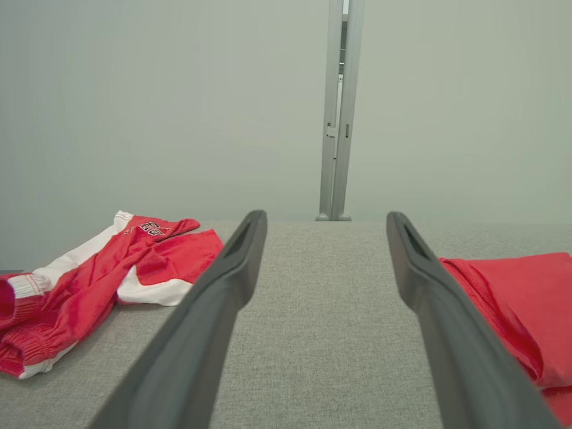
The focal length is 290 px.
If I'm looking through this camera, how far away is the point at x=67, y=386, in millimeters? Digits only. 251
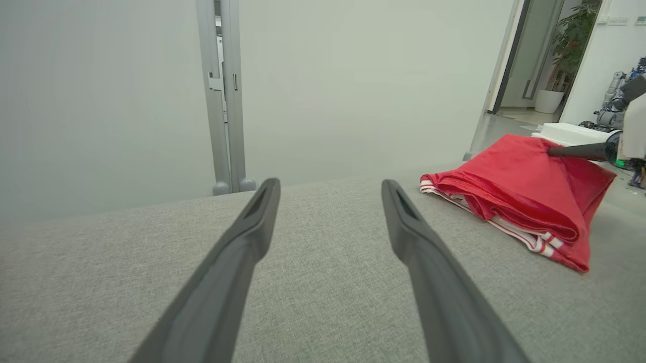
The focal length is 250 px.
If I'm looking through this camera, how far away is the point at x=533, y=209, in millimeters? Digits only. 268
